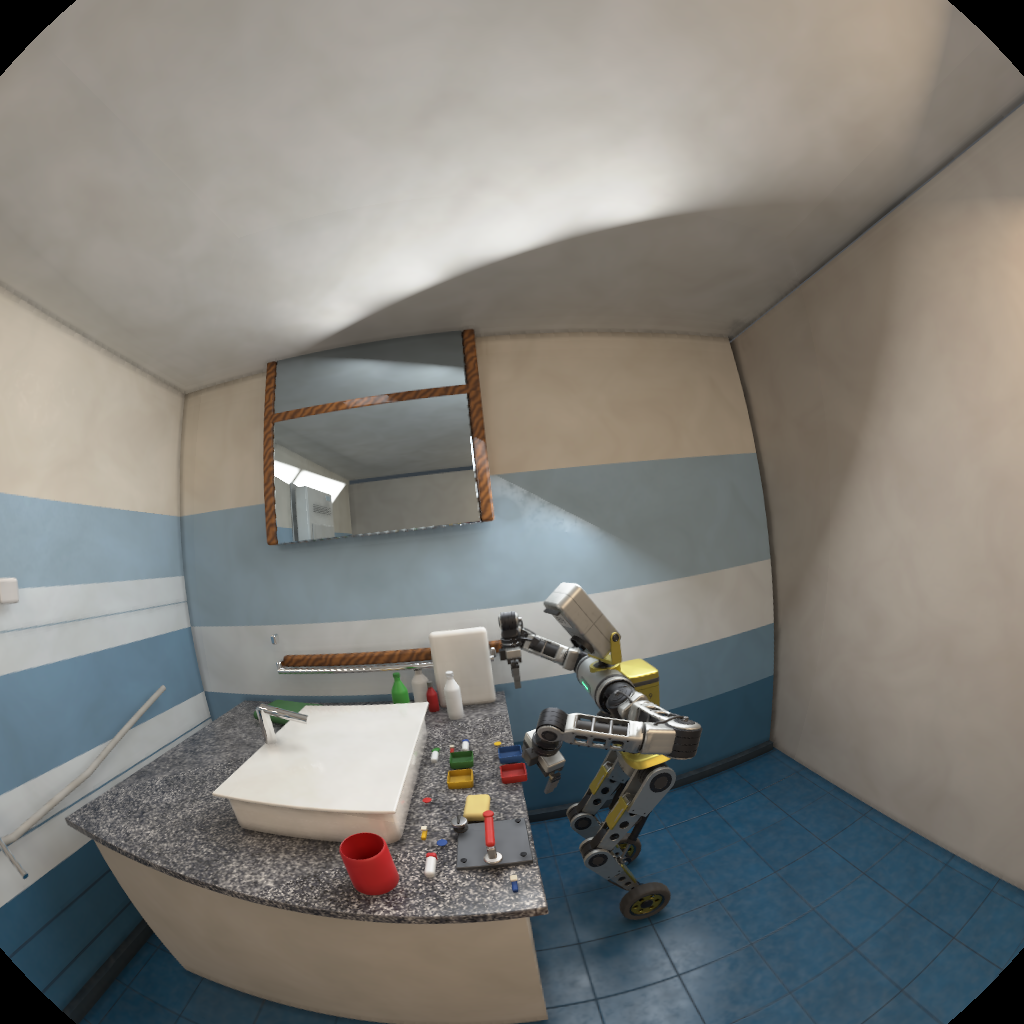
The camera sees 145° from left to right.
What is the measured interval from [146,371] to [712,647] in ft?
11.612

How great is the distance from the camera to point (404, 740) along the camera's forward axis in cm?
115.6

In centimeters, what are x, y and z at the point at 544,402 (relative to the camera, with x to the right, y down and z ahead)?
(16.9, -56.9, 204.9)

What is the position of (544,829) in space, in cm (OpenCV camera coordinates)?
(17.8, 173.5, 173.7)

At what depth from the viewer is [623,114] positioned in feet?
2.303

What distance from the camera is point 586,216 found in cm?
116.9

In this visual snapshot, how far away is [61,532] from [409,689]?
1.843 m

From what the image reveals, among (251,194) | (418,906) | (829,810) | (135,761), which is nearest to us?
(418,906)

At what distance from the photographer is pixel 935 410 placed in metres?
0.904

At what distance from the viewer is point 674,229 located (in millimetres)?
1222

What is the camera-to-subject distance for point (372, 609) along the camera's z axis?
1896 mm

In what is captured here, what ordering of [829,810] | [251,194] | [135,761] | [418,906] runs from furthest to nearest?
[829,810]
[135,761]
[251,194]
[418,906]

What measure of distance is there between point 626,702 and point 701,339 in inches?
85.24

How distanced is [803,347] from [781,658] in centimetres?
181.4

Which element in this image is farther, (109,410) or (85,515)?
(109,410)

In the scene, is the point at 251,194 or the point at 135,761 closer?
the point at 251,194

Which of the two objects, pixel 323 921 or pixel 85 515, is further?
pixel 85 515

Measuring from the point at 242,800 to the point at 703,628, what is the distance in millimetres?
2221

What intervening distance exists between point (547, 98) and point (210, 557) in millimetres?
2521

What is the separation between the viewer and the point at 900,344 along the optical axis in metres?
1.002

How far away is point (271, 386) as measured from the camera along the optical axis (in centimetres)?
184.0

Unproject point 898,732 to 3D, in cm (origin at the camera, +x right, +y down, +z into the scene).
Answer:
(176.8, 100.9, 104.1)

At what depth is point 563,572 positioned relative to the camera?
78.27 inches
